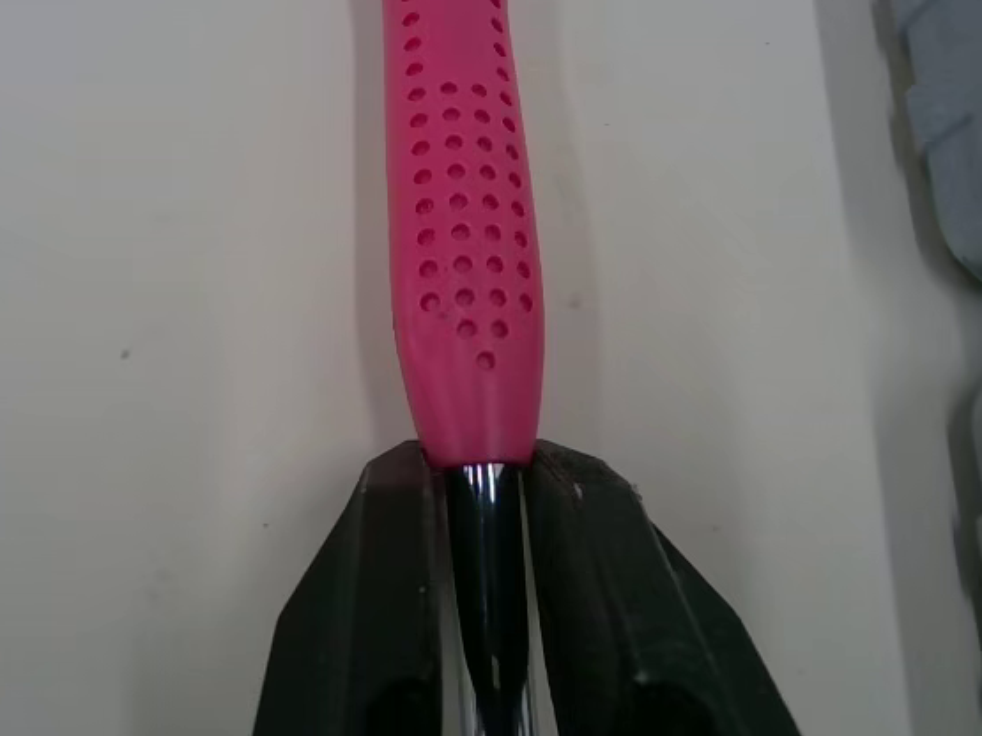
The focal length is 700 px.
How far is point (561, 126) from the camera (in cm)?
12.0
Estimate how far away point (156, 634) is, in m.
0.096
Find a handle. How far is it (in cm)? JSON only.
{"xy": [460, 202], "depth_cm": 9.5}
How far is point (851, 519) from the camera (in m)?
0.107
